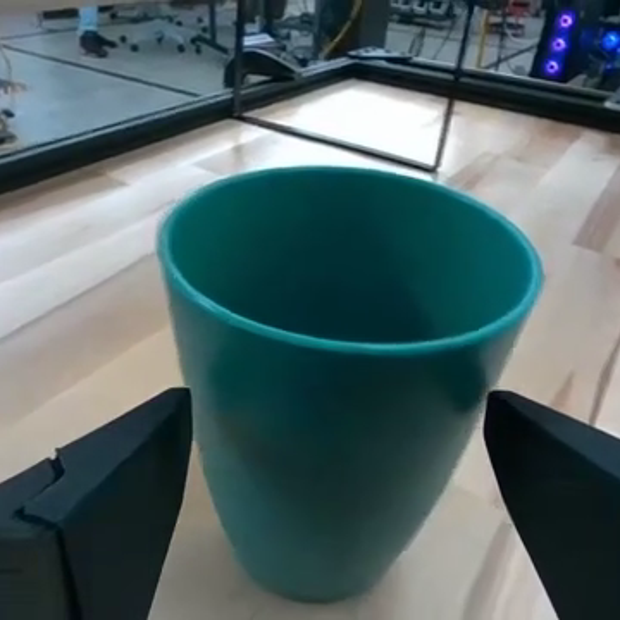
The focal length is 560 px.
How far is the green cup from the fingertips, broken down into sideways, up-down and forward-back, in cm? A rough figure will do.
In gripper coordinates, the offset from the fingertips to the green cup is 1 cm right, 1 cm up and 5 cm forward.
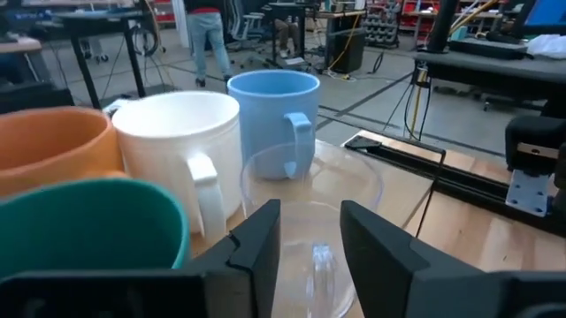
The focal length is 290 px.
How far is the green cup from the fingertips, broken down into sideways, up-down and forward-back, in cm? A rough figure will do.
In gripper coordinates, the offset from the fingertips to the green cup is 8 cm left, 1 cm down and 0 cm forward.
